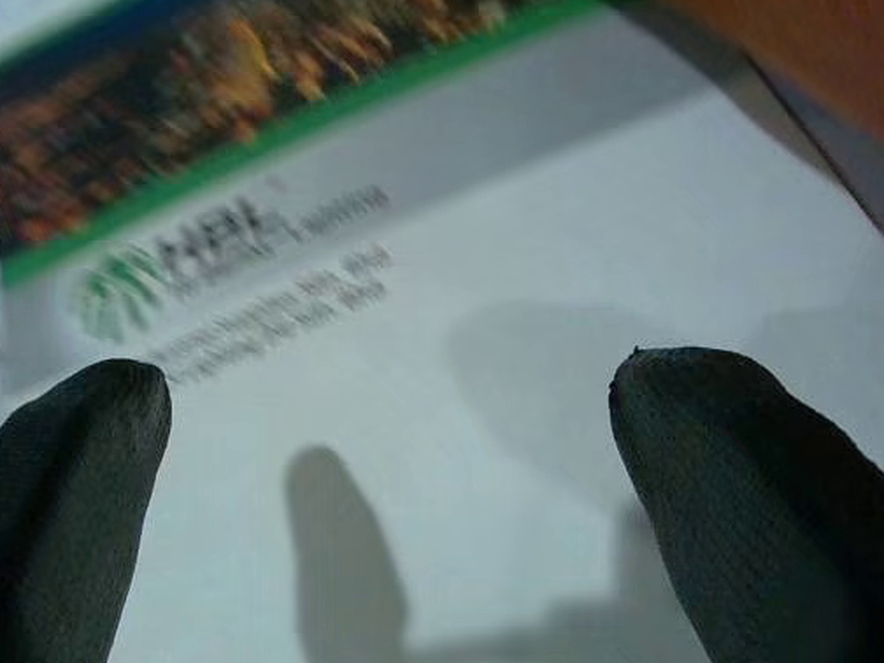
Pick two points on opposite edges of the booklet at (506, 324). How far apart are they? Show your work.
Actual size: about 19.1 cm
Opposite edges: (7, 324), (788, 324)
Size in pixels = 788 - 7 = 781 px
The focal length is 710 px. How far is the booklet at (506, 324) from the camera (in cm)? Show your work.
Depth = focal length * actual size / size in pixels = 710 * 19.1 / 781 = 17.4 cm
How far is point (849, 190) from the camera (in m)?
0.14
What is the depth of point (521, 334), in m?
0.15
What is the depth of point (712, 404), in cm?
7.7
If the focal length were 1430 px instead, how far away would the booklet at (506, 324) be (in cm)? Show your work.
Depth = focal length * actual size / size in pixels = 1430 * 19.1 / 781 = 35.0 cm
